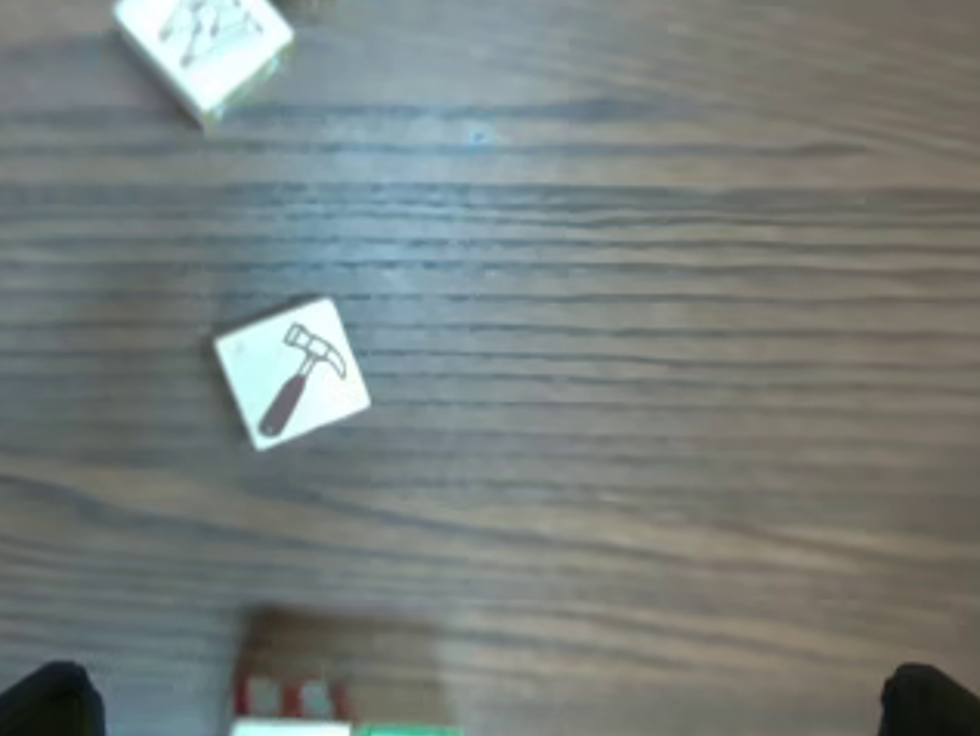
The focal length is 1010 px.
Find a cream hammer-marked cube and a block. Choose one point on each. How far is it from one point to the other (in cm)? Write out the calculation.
Cream hammer-marked cube: at (289, 354), depth ≈ 24.2 cm
Block: at (199, 20), depth ≈ 23.0 cm
Offset across the image ≈ 7.9 cm
Depth offset = 24.2 − 23.0 = 1.2 cm
Distance = √(offset across the image² + depth offset²) = √(7.9² + 1.2²) = 8.0 cm
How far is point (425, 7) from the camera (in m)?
0.272
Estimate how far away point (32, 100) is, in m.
0.251
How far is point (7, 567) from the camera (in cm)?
25.9
